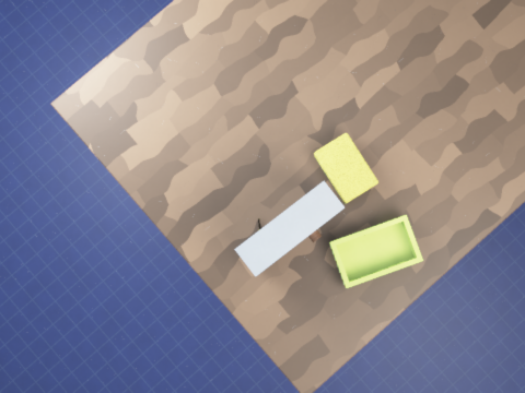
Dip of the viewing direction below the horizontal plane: 84°
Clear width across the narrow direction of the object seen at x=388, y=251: 7.2 centimetres
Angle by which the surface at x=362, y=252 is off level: 0°
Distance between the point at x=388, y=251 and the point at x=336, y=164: 19.1 centimetres
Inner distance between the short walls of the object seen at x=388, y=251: 13.2 centimetres
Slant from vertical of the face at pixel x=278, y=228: 90°
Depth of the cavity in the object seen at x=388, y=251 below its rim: 2.6 centimetres
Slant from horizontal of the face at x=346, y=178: 0°
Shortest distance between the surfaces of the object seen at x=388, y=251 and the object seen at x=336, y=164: 5.8 centimetres
